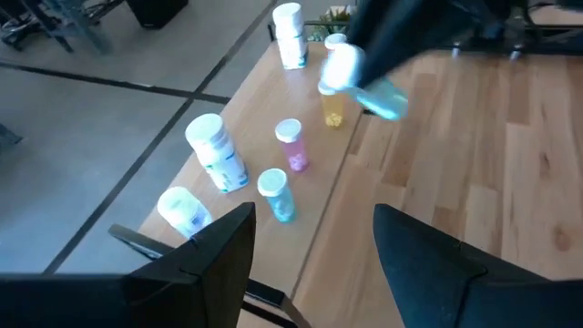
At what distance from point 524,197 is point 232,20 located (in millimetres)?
3045

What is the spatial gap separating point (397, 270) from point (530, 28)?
721 millimetres

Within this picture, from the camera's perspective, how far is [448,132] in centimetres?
51.3

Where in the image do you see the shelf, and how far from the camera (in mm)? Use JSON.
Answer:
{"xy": [250, 114], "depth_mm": 419}

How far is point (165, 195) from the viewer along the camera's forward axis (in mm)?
281

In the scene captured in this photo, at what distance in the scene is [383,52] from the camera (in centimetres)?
19.5

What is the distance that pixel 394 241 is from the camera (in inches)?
3.51

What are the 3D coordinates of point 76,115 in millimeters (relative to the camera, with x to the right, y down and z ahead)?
(-1739, -412, 2343)

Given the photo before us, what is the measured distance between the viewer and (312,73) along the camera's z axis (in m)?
0.446

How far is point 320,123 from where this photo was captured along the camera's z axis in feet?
1.248

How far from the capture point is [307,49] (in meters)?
0.457

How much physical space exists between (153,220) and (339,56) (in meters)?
0.274

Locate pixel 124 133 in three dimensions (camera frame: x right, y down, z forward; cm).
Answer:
(-119.8, -23.4, 207.6)

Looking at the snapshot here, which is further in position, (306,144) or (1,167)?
(1,167)

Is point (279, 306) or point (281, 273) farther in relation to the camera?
point (281, 273)

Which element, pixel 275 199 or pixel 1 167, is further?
pixel 1 167

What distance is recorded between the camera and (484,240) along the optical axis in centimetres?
39.6

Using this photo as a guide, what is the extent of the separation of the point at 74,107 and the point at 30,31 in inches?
84.05
